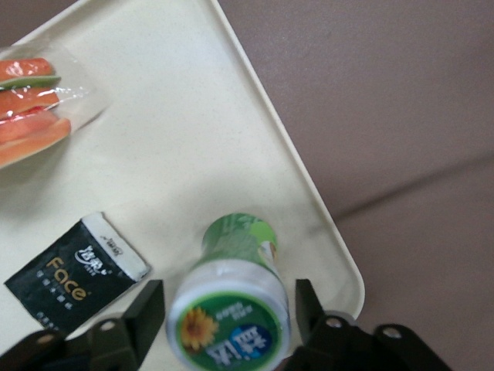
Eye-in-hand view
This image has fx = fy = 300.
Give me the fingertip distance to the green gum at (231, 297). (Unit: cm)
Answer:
3.4 centimeters
